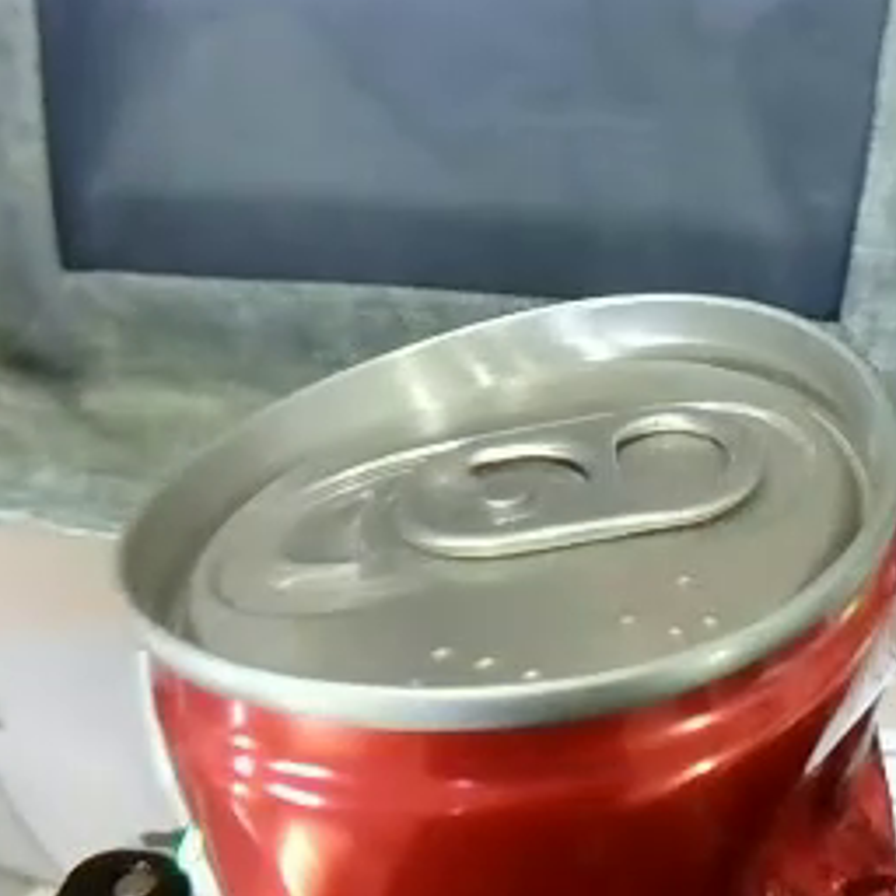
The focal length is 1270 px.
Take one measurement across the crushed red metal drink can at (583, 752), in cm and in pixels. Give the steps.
True span ~ 6.0 cm
Opposite edges: (169, 752), (876, 752)
Apparent span = 876 - 169 = 707 px
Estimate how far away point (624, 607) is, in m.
0.098
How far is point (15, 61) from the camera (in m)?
0.294
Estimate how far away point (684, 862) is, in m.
0.091
